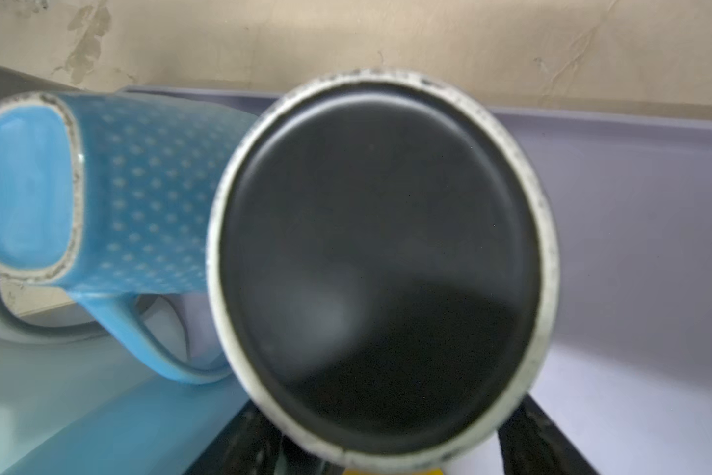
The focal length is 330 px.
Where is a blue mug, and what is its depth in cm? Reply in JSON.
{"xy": [96, 171], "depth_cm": 8.7}
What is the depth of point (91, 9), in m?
0.24
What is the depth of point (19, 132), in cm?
9.3
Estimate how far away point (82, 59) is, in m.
0.25
